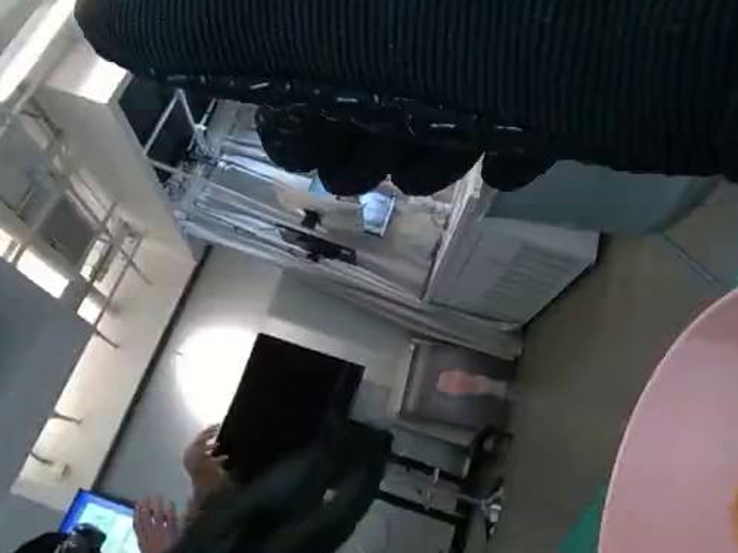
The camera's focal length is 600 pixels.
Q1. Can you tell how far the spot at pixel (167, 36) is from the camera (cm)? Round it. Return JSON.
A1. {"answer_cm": 8}

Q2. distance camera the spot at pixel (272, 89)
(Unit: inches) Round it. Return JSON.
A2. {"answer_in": 3}

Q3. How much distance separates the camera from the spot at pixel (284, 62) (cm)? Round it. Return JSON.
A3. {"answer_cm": 7}

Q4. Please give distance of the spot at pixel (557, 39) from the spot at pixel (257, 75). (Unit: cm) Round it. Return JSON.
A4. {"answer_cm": 4}

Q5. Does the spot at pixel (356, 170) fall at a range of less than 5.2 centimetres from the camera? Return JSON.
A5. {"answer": false}

